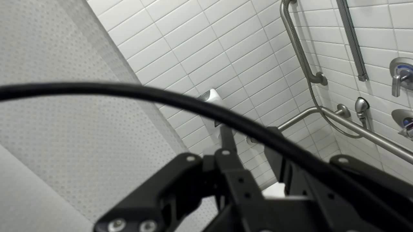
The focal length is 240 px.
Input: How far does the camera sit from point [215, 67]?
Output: Maybe 1.26 meters.
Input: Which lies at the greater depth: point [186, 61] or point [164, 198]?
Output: Probably point [186, 61].
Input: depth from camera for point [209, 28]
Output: Somewhere near 1.16 meters.
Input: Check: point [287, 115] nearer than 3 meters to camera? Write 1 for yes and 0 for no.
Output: 1
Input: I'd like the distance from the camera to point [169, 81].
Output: It's about 1.24 meters away.
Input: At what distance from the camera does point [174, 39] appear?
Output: About 1.16 meters.
